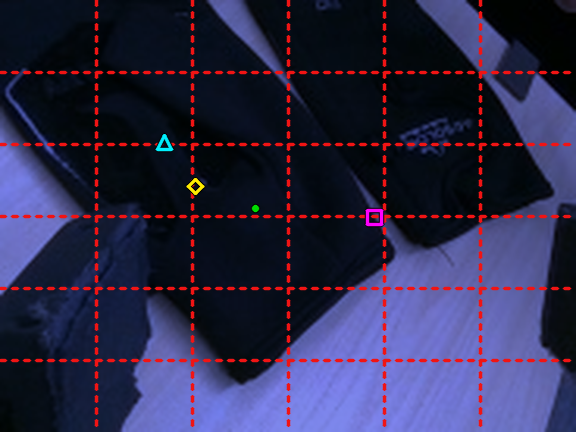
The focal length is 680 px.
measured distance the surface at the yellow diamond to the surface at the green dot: 2.0 cm
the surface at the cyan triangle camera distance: 21.8 cm
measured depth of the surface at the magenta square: 23.8 cm
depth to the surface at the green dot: 21.9 cm
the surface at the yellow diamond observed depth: 21.4 cm
